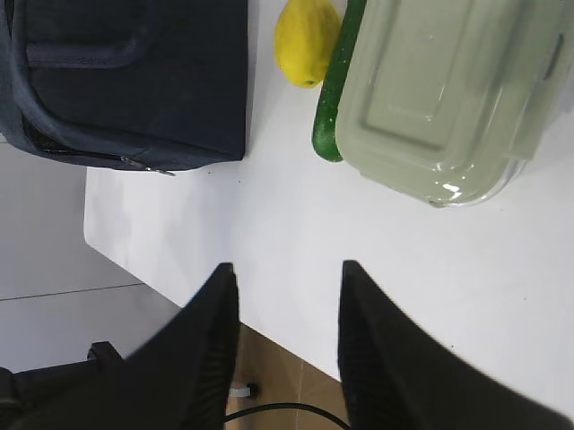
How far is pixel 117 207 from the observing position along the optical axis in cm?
68.6

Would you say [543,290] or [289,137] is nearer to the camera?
[543,290]

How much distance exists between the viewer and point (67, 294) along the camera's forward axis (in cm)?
127.3

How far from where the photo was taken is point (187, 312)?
0.295 feet

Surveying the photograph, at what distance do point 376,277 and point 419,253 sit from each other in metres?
0.038

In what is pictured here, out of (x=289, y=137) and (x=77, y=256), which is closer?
(x=289, y=137)

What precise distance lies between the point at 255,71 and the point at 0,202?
40.59 inches

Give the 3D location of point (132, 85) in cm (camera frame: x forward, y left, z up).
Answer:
(34.4, 12.2, 8.8)

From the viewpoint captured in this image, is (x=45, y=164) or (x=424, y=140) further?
(x=45, y=164)

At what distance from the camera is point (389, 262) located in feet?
0.954

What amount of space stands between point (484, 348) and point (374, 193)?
0.376ft

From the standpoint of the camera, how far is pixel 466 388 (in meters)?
0.065

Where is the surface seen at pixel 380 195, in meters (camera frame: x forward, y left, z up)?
(0.297, -0.062, 0.002)

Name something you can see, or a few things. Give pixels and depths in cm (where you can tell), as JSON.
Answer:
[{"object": "lunch box", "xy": [439, 90], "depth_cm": 20.1}, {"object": "black cable", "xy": [279, 406]}]

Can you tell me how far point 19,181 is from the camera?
116.6 centimetres

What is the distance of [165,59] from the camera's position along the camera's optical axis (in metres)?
0.354

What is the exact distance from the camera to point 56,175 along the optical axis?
4.002 feet

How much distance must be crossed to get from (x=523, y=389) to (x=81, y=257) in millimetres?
1285
